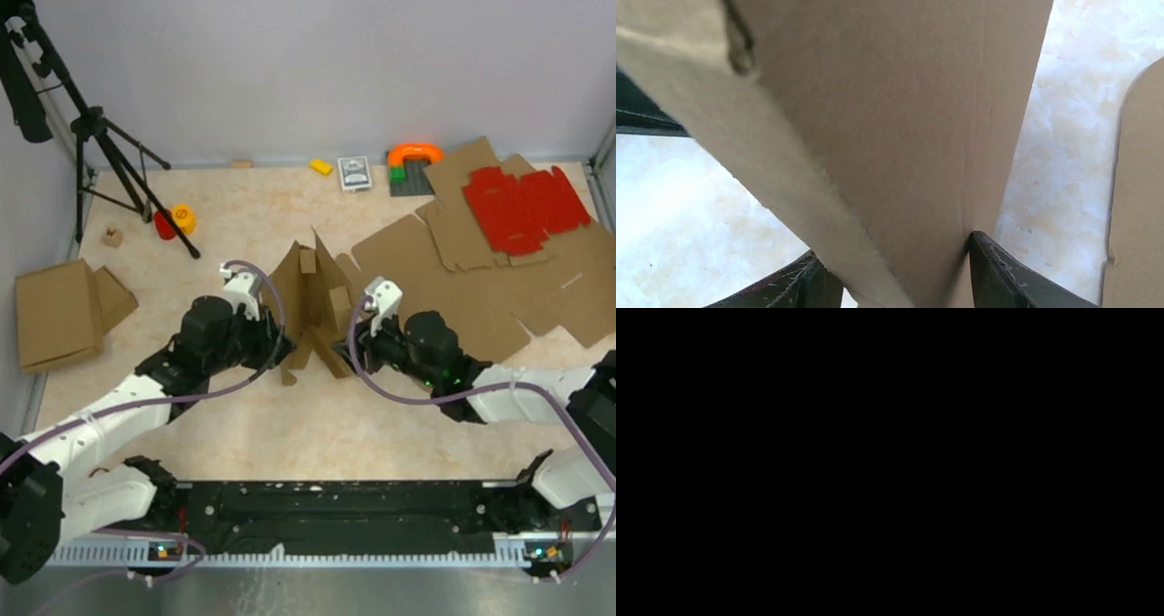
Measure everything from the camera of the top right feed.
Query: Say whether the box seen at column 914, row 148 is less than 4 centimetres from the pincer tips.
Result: no
